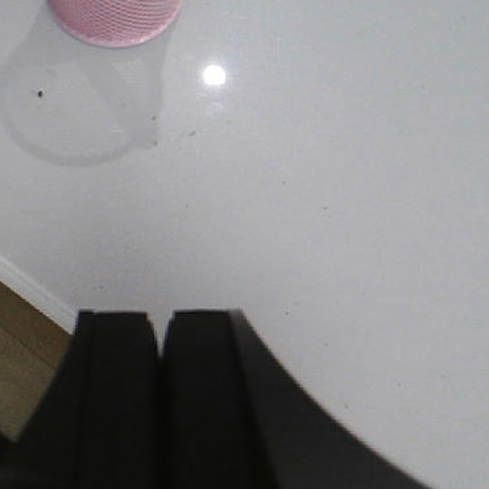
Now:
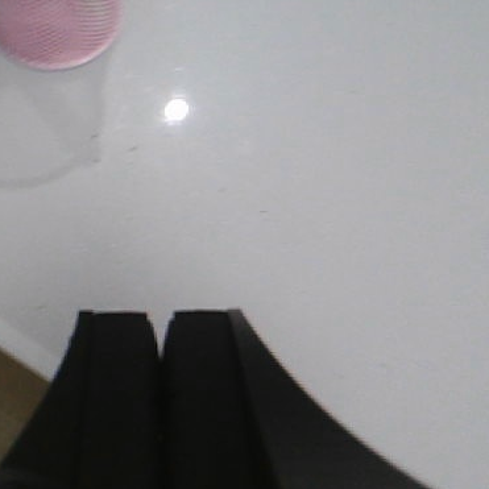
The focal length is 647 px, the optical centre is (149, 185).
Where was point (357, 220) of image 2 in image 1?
[414, 222]
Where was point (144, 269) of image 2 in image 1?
[193, 258]
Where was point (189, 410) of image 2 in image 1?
on the gripper
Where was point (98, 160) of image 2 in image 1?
[152, 143]
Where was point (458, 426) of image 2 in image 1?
out of view
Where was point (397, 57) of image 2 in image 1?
[469, 50]
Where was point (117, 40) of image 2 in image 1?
[178, 18]
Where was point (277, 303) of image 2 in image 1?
[325, 302]
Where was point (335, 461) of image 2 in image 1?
on the gripper
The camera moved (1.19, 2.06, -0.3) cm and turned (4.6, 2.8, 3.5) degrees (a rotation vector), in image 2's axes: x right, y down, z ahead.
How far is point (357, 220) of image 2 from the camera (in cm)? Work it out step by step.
Same point in image 1: (414, 222)
Lens distortion: small
Corrected for the turn = (414, 222) rotated by (-4.6, -2.8, -3.5) degrees = (383, 258)
Shift in y = 258 - 220 = 38 px
Pixels from centre = 258 - 185 = 73 px
Depth = (focal length * move down - pixels from centre * move ahead) / shift = (647 * 2.06 - 73 * (-0.3)) / 38 = (1332.82 - (-21.9)) / 38 = 1354.72 / 38 = 35.7 cm
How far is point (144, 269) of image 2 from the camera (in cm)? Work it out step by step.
Same point in image 1: (193, 258)
Lens distortion: small
Corrected for the turn = (193, 258) rotated by (-4.6, -2.8, -3.5) degrees = (168, 309)
Shift in y = 309 - 269 = 40 px
Pixels from centre = 309 - 185 = 124 px
Depth = (focal length * move down - pixels from centre * move ahead) / shift = (647 * 2.06 - 124 * (-0.3)) / 40 = (1332.82 - (-37.2)) / 40 = 1370.02 / 40 = 34.3 cm
